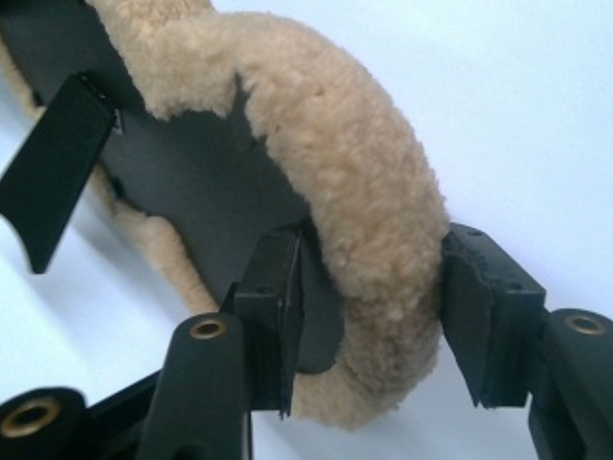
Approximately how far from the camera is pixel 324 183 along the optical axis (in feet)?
0.290

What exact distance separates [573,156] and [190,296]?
204mm

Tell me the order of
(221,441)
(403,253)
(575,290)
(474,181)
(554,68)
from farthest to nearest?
1. (554,68)
2. (474,181)
3. (575,290)
4. (403,253)
5. (221,441)

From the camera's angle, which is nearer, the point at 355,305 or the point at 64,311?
the point at 355,305

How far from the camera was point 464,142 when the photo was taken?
0.718 feet

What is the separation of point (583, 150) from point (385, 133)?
0.582 ft

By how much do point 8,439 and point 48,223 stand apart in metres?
0.153

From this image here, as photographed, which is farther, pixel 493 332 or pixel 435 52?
pixel 435 52

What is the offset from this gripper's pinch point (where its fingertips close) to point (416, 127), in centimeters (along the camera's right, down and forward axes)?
(4.5, -6.5, 11.5)

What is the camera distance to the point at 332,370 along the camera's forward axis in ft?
0.415

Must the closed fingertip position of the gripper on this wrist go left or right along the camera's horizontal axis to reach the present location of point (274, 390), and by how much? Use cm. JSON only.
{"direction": "left", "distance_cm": 2.2}

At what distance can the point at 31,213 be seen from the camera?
0.187m

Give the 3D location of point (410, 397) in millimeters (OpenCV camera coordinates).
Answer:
(42, 68, 165)

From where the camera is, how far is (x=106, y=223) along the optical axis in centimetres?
22.0

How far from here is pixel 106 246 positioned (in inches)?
8.42

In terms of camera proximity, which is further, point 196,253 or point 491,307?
point 196,253

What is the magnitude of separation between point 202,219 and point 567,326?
13.1 centimetres

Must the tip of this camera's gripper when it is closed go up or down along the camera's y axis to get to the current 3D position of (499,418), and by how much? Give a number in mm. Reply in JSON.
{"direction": "down", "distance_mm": 66}

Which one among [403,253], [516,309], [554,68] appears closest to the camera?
[516,309]

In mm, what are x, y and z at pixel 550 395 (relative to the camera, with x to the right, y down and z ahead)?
(40, 27, 65)

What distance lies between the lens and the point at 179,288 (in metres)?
0.190

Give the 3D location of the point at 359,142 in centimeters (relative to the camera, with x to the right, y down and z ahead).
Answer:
(1.1, -1.8, 8.7)

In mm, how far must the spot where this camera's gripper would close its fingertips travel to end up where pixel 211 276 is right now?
89

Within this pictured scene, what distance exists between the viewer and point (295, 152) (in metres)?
0.089

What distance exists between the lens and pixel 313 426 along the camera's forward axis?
16.4 centimetres

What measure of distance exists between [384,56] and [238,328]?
0.229m

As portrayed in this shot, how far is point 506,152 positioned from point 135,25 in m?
0.183
